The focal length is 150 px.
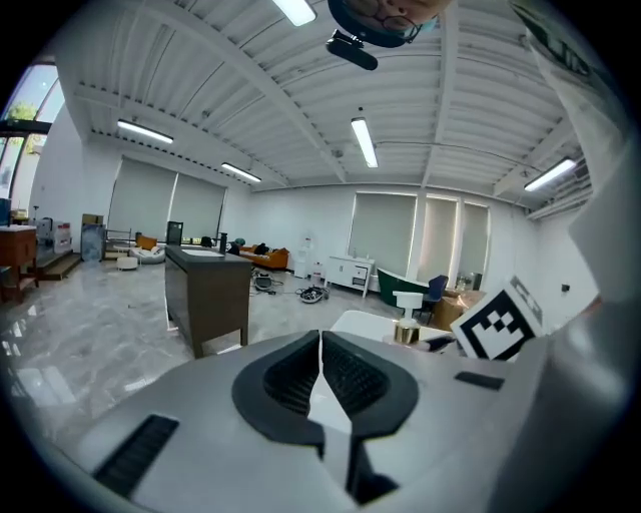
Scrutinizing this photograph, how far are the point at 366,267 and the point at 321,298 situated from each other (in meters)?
1.24

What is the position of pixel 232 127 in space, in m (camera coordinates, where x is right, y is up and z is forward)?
(-1.646, 2.477, 2.144)

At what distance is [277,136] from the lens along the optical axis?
8.152 ft

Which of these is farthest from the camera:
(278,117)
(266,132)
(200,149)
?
(200,149)

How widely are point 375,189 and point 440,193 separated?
1684mm

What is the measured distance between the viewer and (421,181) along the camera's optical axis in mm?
2929

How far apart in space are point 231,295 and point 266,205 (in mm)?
4960

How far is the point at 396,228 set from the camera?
356.1cm

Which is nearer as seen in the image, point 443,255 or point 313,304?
point 313,304

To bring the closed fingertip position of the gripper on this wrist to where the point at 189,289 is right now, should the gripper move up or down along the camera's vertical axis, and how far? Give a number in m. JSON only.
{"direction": "down", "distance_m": 0.136}

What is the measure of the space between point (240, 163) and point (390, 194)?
13.138 feet

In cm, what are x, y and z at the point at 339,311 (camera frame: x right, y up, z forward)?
(32.4, -87.6, 233.2)

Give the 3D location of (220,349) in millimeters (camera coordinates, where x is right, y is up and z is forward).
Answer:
(-826, -784, 1030)

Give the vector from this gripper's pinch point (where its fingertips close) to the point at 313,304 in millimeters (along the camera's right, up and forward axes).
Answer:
(-89, -753, 2383)

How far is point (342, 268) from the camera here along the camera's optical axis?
349.8cm

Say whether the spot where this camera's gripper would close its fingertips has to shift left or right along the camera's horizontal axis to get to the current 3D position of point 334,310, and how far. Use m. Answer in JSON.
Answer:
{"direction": "right", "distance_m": 0.237}

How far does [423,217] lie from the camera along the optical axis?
10.522 feet

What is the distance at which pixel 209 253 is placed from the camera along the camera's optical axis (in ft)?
3.51

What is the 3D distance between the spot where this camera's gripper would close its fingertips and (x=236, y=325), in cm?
124.7

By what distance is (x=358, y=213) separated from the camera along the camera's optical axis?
13.093ft

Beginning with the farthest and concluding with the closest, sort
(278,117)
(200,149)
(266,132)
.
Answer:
(200,149) → (266,132) → (278,117)

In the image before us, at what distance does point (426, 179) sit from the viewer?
2.70 meters

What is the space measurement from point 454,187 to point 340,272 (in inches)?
133.12

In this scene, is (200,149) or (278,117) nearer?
(278,117)

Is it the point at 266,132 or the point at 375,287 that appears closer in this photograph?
the point at 266,132

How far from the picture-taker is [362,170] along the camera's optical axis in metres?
3.42

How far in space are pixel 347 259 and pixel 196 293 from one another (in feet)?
9.94
